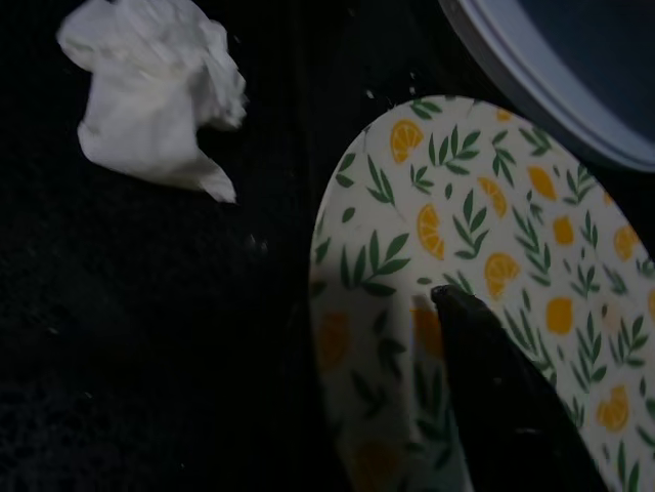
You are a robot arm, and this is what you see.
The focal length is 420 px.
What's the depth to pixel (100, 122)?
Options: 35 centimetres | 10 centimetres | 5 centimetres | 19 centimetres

10 centimetres

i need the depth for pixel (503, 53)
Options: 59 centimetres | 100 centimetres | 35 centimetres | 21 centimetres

21 centimetres

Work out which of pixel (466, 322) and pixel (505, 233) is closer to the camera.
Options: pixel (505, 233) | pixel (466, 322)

pixel (466, 322)

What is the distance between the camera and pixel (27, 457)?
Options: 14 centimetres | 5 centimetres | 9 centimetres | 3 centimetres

9 centimetres

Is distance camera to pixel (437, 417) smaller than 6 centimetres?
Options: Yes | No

No

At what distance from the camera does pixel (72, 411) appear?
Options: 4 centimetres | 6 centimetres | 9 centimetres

9 centimetres

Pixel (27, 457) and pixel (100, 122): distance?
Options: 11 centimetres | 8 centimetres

8 centimetres

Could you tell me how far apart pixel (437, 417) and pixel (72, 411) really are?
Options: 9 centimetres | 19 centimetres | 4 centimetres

9 centimetres

